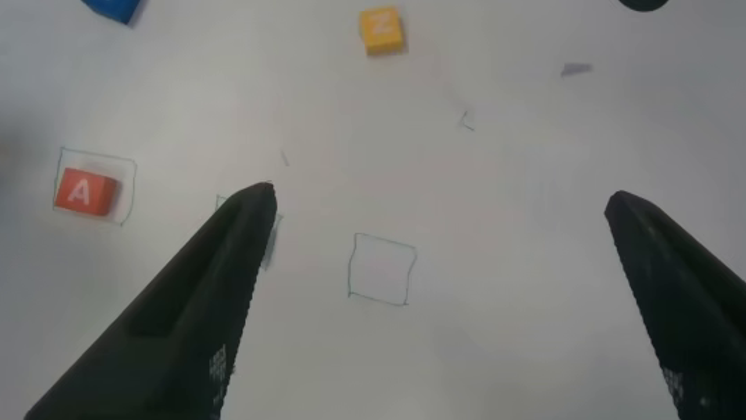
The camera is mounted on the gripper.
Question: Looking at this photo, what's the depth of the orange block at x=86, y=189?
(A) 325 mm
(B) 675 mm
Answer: (A)

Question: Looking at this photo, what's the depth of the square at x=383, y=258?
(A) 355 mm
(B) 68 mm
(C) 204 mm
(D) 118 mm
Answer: (A)

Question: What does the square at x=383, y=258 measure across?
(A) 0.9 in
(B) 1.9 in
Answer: (B)

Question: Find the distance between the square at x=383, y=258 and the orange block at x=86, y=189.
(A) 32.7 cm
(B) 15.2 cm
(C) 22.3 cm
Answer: (C)

